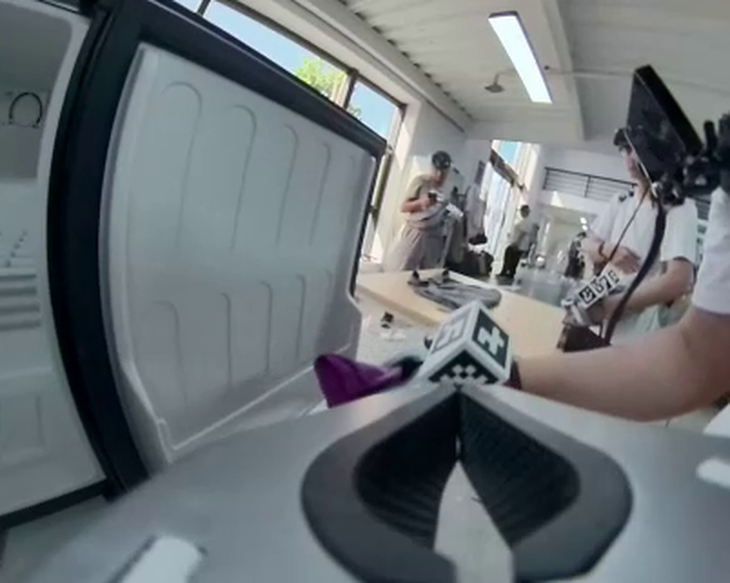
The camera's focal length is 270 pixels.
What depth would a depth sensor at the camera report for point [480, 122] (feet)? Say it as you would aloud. eleven feet
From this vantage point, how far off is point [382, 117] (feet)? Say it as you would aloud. ten feet
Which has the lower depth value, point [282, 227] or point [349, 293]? point [282, 227]
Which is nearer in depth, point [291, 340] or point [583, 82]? point [291, 340]
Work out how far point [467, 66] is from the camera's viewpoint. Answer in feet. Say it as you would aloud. seven feet
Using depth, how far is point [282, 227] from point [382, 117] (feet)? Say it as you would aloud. eleven feet
